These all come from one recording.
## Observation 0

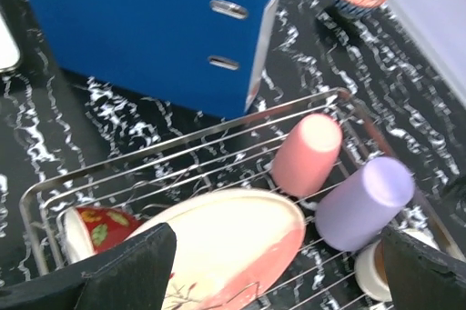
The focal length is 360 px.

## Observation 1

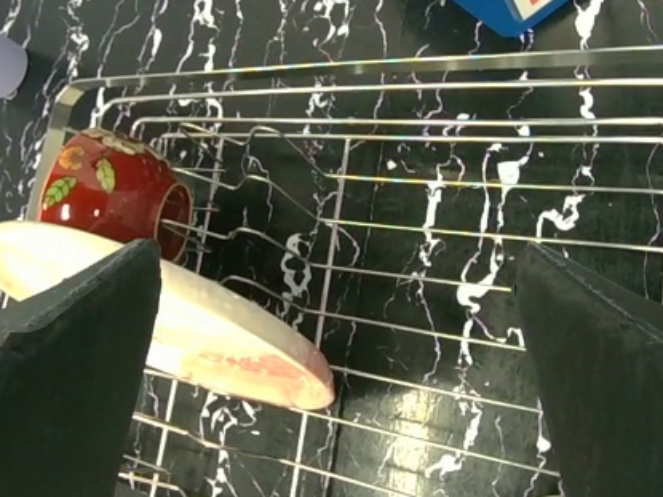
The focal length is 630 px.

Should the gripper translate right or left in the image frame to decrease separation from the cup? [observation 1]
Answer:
left
